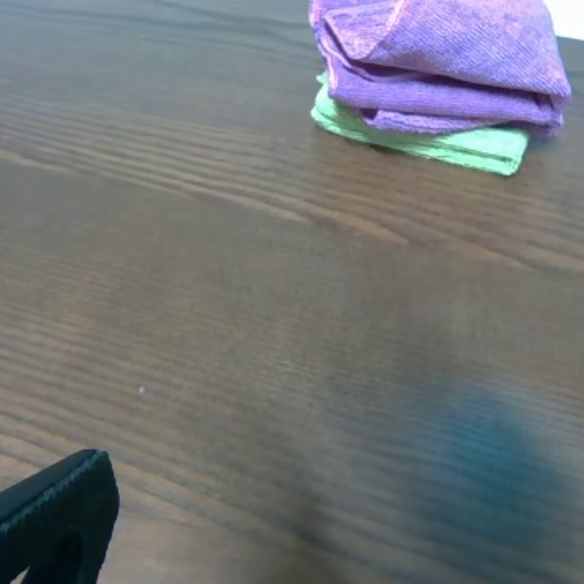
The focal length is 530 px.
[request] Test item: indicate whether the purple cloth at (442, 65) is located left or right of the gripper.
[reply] Right, as far as I can tell.
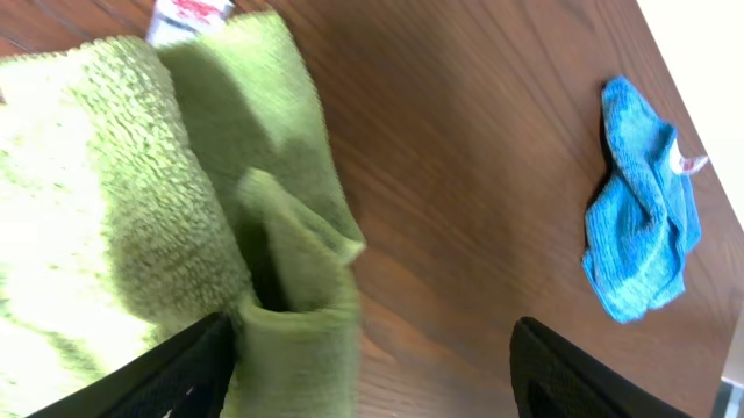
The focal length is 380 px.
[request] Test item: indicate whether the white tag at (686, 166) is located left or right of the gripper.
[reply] Right, as far as I can tell.
